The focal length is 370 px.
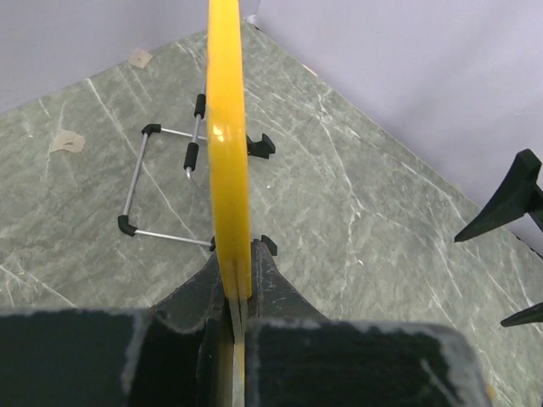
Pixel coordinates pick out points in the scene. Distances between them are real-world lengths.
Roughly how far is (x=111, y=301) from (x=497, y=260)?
21.55 inches

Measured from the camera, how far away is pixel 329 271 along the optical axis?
1.468 ft

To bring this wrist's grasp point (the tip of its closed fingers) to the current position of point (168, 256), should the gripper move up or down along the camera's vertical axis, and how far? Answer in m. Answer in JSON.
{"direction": "down", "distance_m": 0.038}

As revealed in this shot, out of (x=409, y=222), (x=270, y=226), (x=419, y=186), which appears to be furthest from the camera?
(x=419, y=186)

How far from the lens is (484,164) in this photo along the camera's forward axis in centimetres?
62.2

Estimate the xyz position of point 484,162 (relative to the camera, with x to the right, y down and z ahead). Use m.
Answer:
(0.358, -0.069, 0.620)

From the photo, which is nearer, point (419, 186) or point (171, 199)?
point (171, 199)

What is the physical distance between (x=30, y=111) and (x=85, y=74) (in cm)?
8.7

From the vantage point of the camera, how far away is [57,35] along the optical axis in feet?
1.31

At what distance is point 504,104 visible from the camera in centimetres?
55.6

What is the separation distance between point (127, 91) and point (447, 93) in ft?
1.60

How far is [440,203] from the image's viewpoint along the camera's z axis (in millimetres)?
591

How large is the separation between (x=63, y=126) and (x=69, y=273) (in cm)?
18.4

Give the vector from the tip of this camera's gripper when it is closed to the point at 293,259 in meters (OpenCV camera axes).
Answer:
(0.035, 0.048, 0.290)

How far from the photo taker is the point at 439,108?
613 millimetres

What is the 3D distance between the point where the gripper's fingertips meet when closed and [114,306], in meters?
0.25

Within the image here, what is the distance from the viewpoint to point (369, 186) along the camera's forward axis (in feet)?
1.81

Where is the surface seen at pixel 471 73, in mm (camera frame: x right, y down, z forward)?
(302, -197, 558)

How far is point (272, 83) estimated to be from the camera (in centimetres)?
60.1

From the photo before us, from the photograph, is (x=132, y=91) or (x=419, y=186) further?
(x=419, y=186)

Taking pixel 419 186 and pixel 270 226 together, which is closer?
pixel 270 226

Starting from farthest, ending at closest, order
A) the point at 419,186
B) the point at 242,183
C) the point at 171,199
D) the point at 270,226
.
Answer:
the point at 419,186 > the point at 270,226 > the point at 171,199 > the point at 242,183

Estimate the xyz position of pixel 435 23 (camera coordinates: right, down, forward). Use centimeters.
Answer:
(24.4, -26.7, 54.6)

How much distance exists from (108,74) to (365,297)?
1.456 feet

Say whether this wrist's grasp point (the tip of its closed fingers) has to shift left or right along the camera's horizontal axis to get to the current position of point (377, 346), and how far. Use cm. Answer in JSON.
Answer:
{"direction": "right", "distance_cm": 1.9}

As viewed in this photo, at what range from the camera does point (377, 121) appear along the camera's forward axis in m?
0.69

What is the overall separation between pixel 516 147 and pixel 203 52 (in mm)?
515
